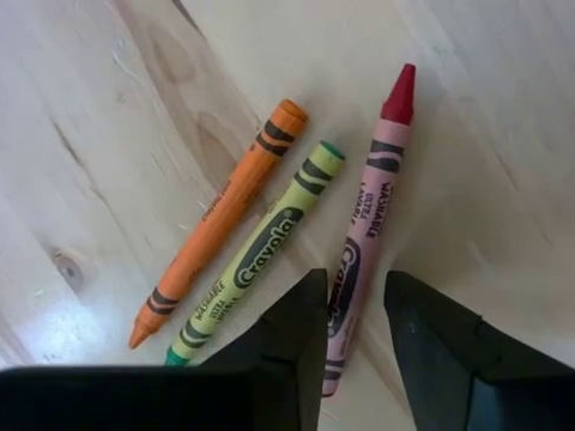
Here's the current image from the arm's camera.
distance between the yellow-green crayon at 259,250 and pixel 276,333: 4.1cm
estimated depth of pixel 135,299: 12.9cm
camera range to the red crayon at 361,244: 9.9cm
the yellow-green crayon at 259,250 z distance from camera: 10.7cm
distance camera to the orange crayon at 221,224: 11.0cm
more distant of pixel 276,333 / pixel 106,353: Pixel 106,353
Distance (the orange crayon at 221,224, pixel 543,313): 8.9cm
